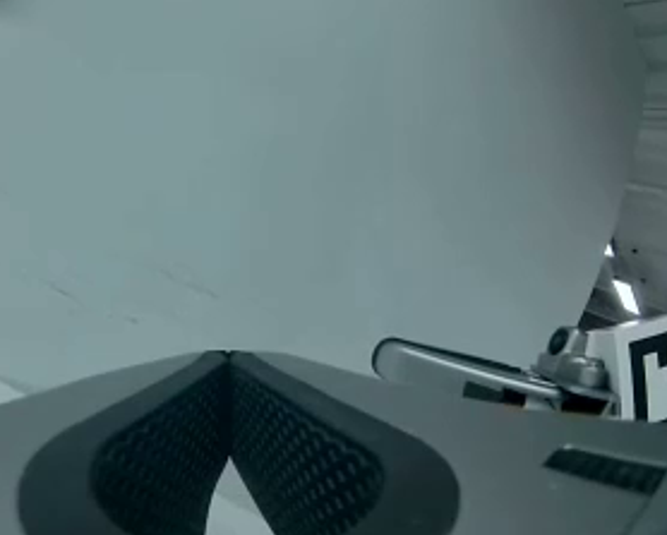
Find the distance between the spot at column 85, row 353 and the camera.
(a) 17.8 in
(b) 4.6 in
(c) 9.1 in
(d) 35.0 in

a

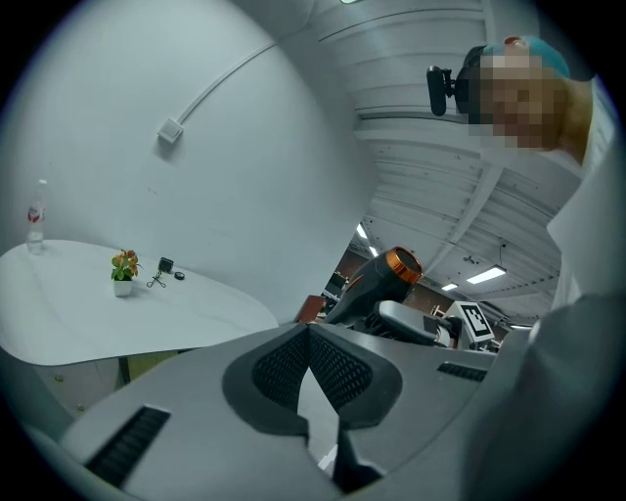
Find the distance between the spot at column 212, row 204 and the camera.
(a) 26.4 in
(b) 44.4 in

a

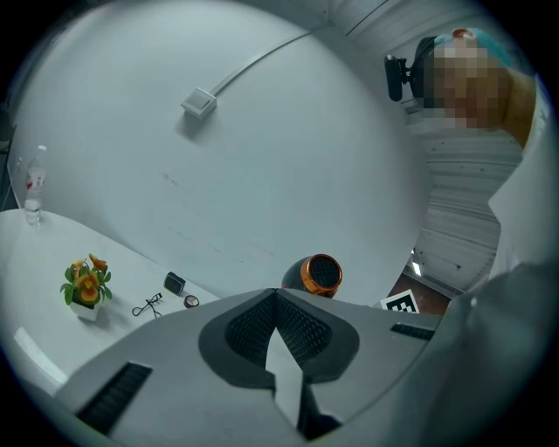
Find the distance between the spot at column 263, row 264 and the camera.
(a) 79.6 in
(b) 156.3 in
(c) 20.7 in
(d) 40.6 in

c

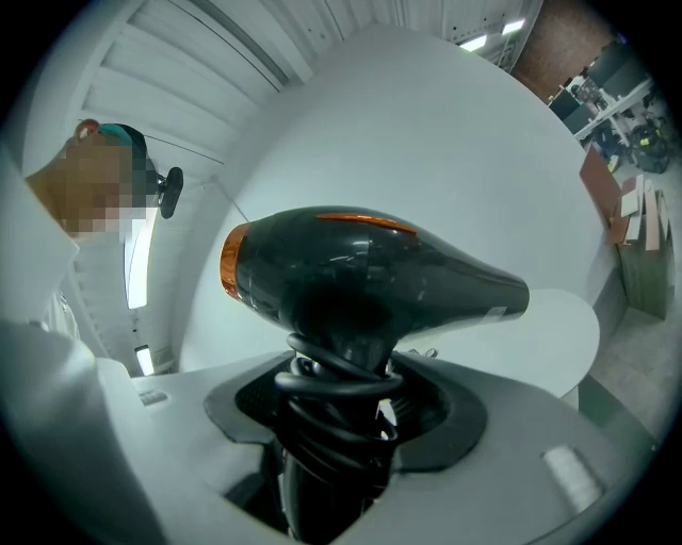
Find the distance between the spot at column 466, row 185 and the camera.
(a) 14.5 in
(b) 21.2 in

b

